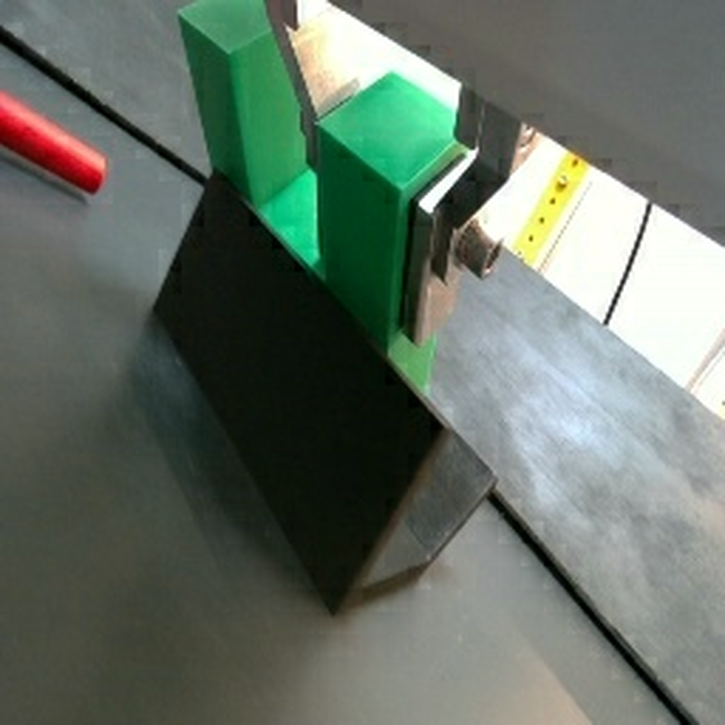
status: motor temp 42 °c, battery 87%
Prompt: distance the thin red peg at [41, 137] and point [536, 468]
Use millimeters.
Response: around 335 millimeters

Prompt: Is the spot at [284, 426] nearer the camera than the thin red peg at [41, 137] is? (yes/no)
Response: yes

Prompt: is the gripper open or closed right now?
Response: closed around a green block

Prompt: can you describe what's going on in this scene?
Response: metal gripper fingers are around an upright green block, which is part of a green piece with a dark angled panel in front of it. it's over a grey surface with a thin black seam, and the end of a red rod shows at the left. a bright white area with a yellow strip with holes or dots is visible in the background.

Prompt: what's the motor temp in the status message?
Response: the motor temp is 42 °c.

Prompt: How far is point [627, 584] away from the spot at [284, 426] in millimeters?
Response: around 272 millimeters

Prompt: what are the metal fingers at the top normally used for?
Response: they're used for gripping and holding objects.

